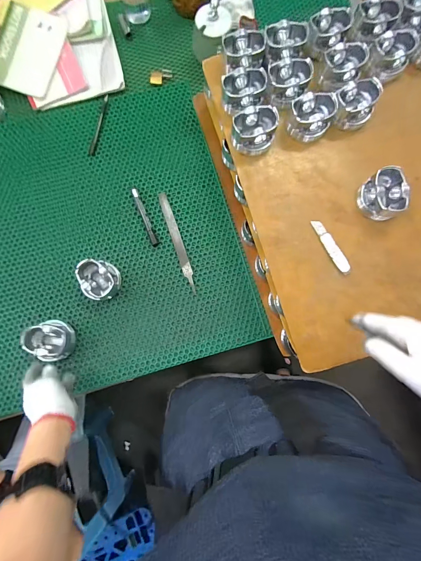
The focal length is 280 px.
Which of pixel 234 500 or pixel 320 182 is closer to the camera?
pixel 234 500

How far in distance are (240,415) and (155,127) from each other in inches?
24.86

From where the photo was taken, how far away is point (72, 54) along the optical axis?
2.139ft

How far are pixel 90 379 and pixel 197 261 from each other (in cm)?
33.2

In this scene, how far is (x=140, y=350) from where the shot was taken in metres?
0.59

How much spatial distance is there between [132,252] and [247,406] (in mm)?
399

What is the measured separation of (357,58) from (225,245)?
430 millimetres

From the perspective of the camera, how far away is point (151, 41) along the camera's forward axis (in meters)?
0.68

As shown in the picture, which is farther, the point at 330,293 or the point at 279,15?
the point at 279,15

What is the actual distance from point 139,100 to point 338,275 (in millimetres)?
599

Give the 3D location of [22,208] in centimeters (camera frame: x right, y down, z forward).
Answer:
(-42.2, -16.2, 62.8)

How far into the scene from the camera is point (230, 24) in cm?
60.7

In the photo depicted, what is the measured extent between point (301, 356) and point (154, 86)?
683 millimetres

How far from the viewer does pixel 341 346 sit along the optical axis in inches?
18.66

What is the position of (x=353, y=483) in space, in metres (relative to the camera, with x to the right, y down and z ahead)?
(0.105, 0.149, 0.205)

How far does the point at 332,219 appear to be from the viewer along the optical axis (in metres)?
0.52

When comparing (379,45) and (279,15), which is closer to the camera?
(379,45)

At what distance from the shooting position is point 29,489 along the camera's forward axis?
312 mm

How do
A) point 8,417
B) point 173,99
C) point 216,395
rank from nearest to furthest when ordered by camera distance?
point 216,395 < point 8,417 < point 173,99

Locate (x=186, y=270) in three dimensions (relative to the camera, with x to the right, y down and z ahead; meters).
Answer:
(-0.052, -0.022, 0.605)

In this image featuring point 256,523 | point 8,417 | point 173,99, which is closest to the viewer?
point 256,523

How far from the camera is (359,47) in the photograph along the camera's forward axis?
51.2 centimetres

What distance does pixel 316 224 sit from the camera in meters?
0.51
